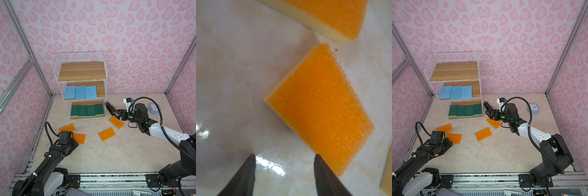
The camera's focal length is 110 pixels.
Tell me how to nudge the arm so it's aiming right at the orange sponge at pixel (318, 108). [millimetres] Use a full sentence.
The in-plane displacement between the gripper axis and the orange sponge at pixel (318, 108) amounts to 32 mm right and 35 mm up.
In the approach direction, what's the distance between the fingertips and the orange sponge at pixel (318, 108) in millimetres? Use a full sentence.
Looking down the gripper's axis, the fingertips are behind the orange sponge at pixel (318, 108) by 23 mm.
